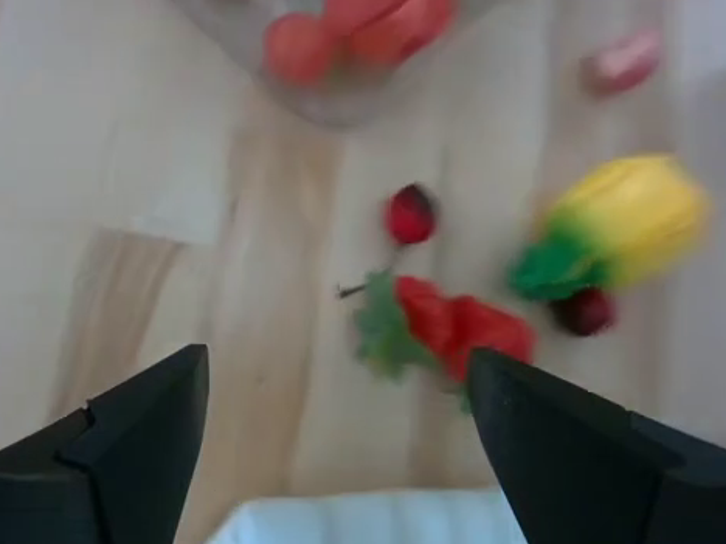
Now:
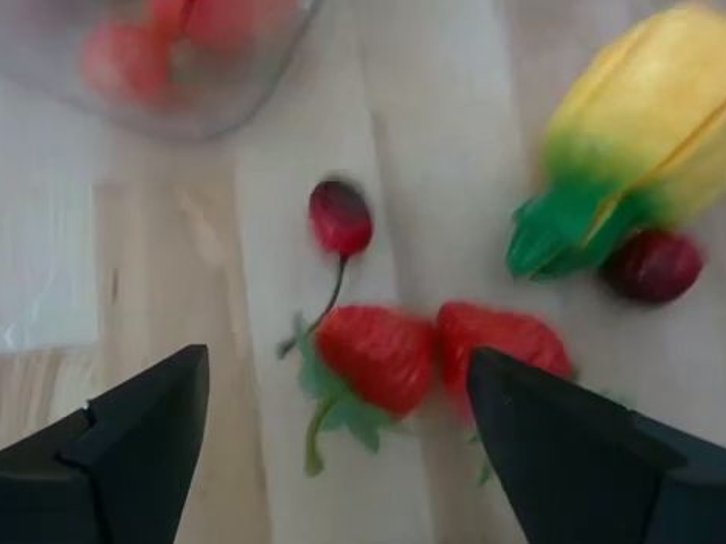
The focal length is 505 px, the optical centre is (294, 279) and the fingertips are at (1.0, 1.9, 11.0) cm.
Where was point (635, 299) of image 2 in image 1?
[567, 329]
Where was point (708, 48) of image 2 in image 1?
[666, 191]
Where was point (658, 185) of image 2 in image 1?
[614, 261]
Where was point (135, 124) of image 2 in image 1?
[280, 97]
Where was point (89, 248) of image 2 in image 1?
[219, 175]
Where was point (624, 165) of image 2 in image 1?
[600, 242]
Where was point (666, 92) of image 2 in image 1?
[638, 207]
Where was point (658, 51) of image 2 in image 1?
[641, 179]
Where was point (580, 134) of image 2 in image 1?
[581, 213]
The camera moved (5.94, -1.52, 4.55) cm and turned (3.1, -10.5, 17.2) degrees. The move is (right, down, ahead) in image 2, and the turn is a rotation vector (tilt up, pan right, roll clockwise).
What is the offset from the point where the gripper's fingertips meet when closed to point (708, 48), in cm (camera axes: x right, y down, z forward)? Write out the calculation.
Same point in image 1: (666, 191)
Lens distortion: small
Corrected for the turn = (666, 191) rotated by (-3.1, 10.5, -17.2) degrees = (775, 70)
Parallax in x = 775 - 708 = 67 px
Pixels from centre = 775 - 294 = 481 px
Depth = (focal length * move right - pixels from centre * move ahead) / parallax = (505 * 5.94 - 481 * 4.55) / 67 = (2999.7 - 2188.55) / 67 = 811.15 / 67 = 12.1 cm
Right of the camera ≈ 10.1 cm
Down from the camera ≈ -5.6 cm
Offset = (right, down, depth) - fingertips = (10.1, -5.6, 12.1) - (1.0, 1.9, 11.0) = (9.1, -7.5, 1.1) cm
Between the fingers? no
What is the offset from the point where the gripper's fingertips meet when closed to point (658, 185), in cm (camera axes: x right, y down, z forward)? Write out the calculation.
Same point in image 1: (614, 261)
Lens distortion: small
Corrected for the turn = (614, 261) rotated by (-3.1, 10.5, -17.2) degrees = (739, 165)
Parallax in x = 739 - 658 = 81 px
Pixels from centre = 739 - 294 = 445 px
Depth = (focal length * move right - pixels from centre * move ahead) / parallax = (505 * 5.94 - 445 * 4.55) / 81 = (2999.7 - 2024.75) / 81 = 974.95 / 81 = 12.0 cm
Right of the camera ≈ 8.8 cm
Down from the camera ≈ -2.3 cm
Offset = (right, down, depth) - fingertips = (8.8, -2.3, 12.0) - (1.0, 1.9, 11.0) = (7.8, -4.2, 1.0) cm
Between the fingers? no
